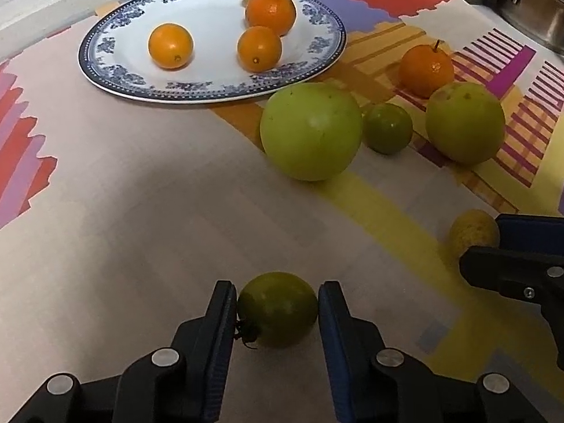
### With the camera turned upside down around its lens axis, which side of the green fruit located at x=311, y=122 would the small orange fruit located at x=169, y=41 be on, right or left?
right

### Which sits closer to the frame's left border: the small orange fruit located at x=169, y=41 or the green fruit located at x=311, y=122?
the small orange fruit

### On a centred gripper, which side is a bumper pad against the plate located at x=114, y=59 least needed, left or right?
right

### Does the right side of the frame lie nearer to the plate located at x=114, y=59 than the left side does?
no

